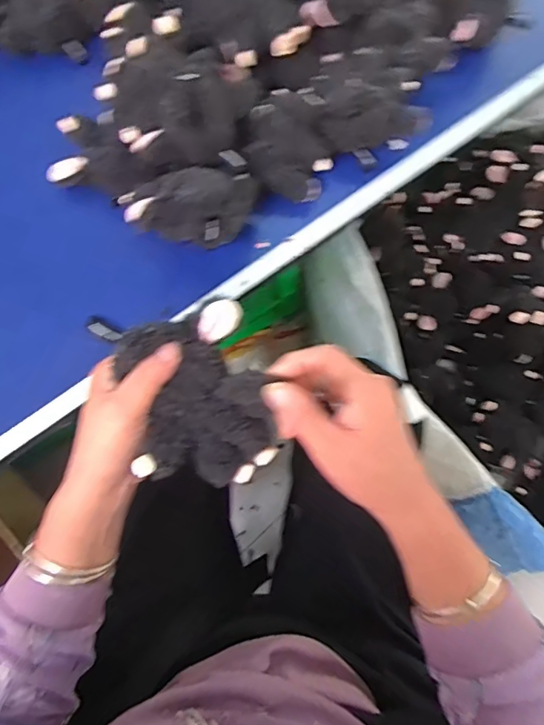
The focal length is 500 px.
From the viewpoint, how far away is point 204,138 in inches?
18.65

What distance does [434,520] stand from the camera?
1.116ft

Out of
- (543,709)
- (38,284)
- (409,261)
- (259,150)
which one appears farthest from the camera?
(409,261)

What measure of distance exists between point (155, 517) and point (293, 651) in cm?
17.6

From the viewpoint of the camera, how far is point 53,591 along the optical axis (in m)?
0.368

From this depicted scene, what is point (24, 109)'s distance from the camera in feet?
2.093

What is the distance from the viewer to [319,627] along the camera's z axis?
1.722 feet

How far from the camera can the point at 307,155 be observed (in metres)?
0.518

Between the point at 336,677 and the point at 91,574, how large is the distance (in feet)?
0.783

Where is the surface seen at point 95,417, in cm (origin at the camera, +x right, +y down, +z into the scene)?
(-12.3, 3.9, 34.8)

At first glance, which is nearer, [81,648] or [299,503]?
[81,648]

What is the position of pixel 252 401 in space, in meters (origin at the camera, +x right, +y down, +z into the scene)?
(-0.014, 0.027, 0.348)

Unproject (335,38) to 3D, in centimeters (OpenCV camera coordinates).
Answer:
(7.0, -36.0, 55.2)

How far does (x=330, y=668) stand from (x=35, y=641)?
0.826 ft

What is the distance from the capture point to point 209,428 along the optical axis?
349 millimetres

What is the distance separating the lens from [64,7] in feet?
1.913

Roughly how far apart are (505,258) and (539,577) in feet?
1.908

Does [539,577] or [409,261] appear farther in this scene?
[409,261]

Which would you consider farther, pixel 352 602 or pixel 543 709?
pixel 352 602

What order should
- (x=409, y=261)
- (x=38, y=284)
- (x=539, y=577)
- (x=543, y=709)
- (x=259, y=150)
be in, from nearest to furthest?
(x=543, y=709)
(x=259, y=150)
(x=38, y=284)
(x=539, y=577)
(x=409, y=261)

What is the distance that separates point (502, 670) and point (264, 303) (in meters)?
0.743

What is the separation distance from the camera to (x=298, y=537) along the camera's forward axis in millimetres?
559

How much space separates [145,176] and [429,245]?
2.272 feet
